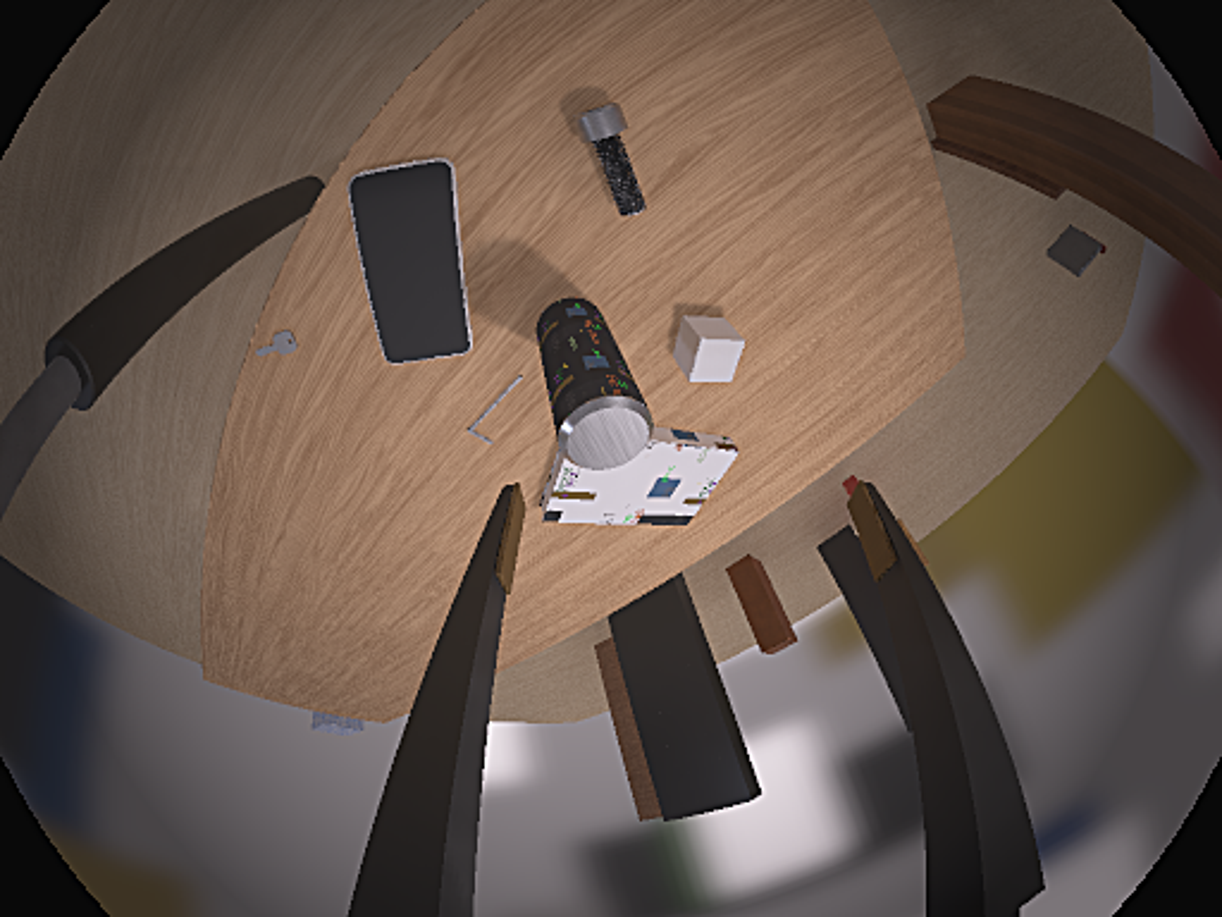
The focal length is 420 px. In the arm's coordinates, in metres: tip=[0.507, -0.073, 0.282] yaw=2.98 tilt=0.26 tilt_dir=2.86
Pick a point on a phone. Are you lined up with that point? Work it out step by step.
Phone: pixel (411, 259)
Going straight down, the gripper lands at: (557, 221)
Gap right in the picture ≈ -0.101 m
Gap up in the picture ≈ -0.005 m
Picture right, in the arm's axes = (cos(yaw), sin(yaw)) = (cos(2.98), sin(2.98)) = (-0.987, 0.161)
Picture up, in the arm's axes = (-sin(yaw), cos(yaw)) = (-0.161, -0.987)
Move = gap right × picture right + gap up × picture up = -0.101 × (-0.987, 0.161) + (-0.005) × (-0.161, -0.987) = (0.100, -0.011) m
Target = tip + move = (0.507, -0.073) + (0.100, -0.011) = (0.607, -0.084) m
Length of the move = √(0.100² + (-0.011)²) = 0.101 m
Lined up (within 0.02 m)? 0.101 ≥ 0.02, so no
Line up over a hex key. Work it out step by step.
Hex key: pixel (492, 407)
Going straight down, the gripper lands at: (557, 221)
Gap right in the picture ≈ -0.071 m
Gap up in the picture ≈ -0.147 m
Picture right, in the arm's axes = (cos(yaw), sin(yaw)) = (cos(2.98), sin(2.98)) = (-0.987, 0.161)
Picture up, in the arm's axes = (-sin(yaw), cos(yaw)) = (-0.161, -0.987)
Move = gap right × picture right + gap up × picture up = -0.071 × (-0.987, 0.161) + (-0.147) × (-0.161, -0.987) = (0.094, 0.134) m
Target = tip + move = (0.507, -0.073) + (0.094, 0.134) = (0.601, 0.061) m
Length of the move = √(0.094² + 0.134²) = 0.164 m
Lined up before the move (within 0.02 m)? 0.164 ≥ 0.02, so no
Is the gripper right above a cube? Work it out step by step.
Cube: pixel (707, 349)
Going straight down, the gripper lands at: (557, 221)
Gap right in the picture ≈ 0.102 m
Gap up in the picture ≈ -0.099 m
Picture right, in the arm's axes = (cos(yaw), sin(yaw)) = (cos(2.98), sin(2.98)) = (-0.987, 0.161)
Picture up, in the arm's axes = (-sin(yaw), cos(yaw)) = (-0.161, -0.987)
Move = gap right × picture right + gap up × picture up = 0.102 × (-0.987, 0.161) + (-0.099) × (-0.161, -0.987) = (-0.085, 0.114) m
Target = tip + move = (0.507, -0.073) + (-0.085, 0.114) = (0.422, 0.041) m
Length of the move = √((-0.085)² + 0.114²) = 0.142 m
Lined up (within 0.02 m)? 0.142 ≥ 0.02, so no
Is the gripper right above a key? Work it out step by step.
Key: pixel (280, 345)
Going straight down, the gripper lands at: (557, 221)
Gap right in the picture ≈ -0.229 m
Gap up in the picture ≈ -0.040 m
Picture right, in the arm's axes = (cos(yaw), sin(yaw)) = (cos(2.98), sin(2.98)) = (-0.987, 0.161)
Picture up, in the arm's axes = (-sin(yaw), cos(yaw)) = (-0.161, -0.987)
Move = gap right × picture right + gap up × picture up = -0.229 × (-0.987, 0.161) + (-0.040) × (-0.161, -0.987) = (0.232, 0.003) m
Target = tip + move = (0.507, -0.073) + (0.232, 0.003) = (0.739, -0.070) m
Length of the move = √(0.232² + 0.003²) = 0.232 m
Lined up (within 0.02 m)? 0.232 ≥ 0.02, so no
